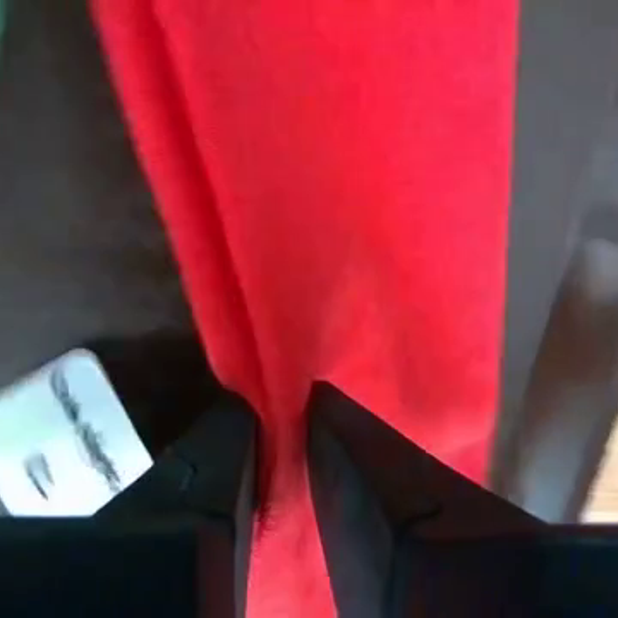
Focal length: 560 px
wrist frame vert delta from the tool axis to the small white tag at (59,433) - 0.02 m down.
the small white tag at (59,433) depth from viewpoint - 0.14 m.
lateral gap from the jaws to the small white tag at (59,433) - 0.05 m to the left.
